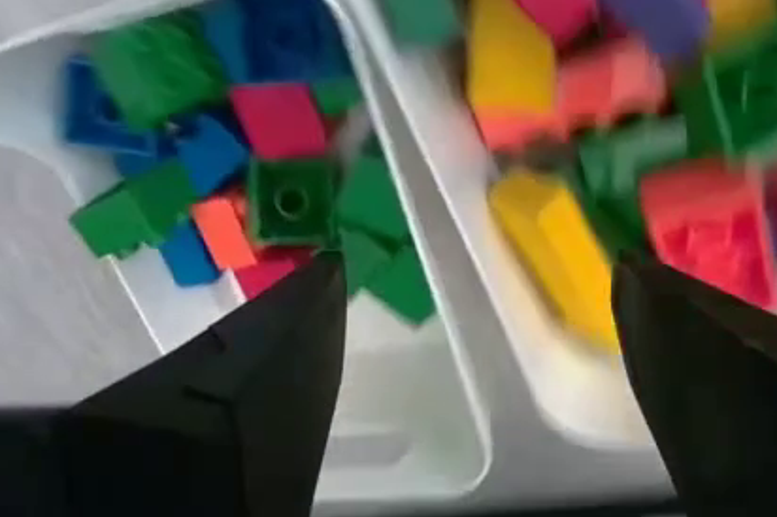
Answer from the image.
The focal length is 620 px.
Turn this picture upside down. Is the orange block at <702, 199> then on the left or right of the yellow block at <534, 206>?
left
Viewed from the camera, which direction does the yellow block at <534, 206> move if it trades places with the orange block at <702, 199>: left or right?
right
